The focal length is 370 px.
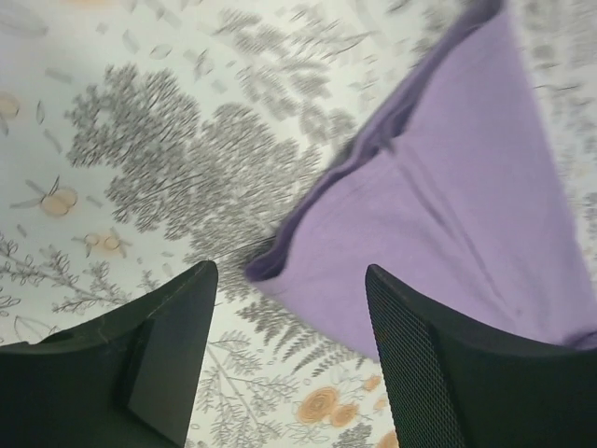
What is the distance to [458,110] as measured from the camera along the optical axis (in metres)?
0.25

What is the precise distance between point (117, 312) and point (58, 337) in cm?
1.8

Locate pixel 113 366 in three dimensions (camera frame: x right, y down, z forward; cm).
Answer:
(-3.3, 2.6, 6.7)

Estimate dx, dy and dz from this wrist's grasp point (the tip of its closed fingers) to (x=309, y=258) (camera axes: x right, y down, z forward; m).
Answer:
(0.013, 0.002, 0.091)

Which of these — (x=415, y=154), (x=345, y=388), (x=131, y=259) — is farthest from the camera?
(x=345, y=388)

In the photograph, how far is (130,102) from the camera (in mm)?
161

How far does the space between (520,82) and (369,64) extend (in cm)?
13.6

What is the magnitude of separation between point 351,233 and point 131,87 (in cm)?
15.6

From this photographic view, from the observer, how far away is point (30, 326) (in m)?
0.18

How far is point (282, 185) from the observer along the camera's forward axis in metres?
0.21

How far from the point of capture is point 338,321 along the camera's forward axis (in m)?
0.28

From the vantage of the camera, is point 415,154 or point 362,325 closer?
point 415,154

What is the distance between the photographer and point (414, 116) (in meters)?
0.23

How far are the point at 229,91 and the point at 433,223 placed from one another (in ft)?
0.60

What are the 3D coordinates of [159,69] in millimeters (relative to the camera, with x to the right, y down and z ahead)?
(-59, -70, 161)

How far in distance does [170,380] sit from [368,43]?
190 mm

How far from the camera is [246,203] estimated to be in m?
0.20

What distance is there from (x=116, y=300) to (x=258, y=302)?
8.5 cm

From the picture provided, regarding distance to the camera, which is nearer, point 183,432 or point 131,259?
point 183,432

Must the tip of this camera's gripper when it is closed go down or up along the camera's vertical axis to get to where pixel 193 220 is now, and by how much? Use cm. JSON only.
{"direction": "up", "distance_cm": 2.2}

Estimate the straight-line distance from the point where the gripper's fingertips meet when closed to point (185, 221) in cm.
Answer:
7.4

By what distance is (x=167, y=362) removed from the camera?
0.10 meters

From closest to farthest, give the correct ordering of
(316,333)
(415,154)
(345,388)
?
(415,154) → (316,333) → (345,388)

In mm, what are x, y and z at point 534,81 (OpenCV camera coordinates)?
(183, -109, 270)

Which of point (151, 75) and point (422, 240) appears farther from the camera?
point (422, 240)

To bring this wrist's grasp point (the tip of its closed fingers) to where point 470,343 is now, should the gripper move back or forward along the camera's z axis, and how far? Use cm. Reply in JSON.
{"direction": "back", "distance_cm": 8.0}

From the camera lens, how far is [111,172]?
0.554ft
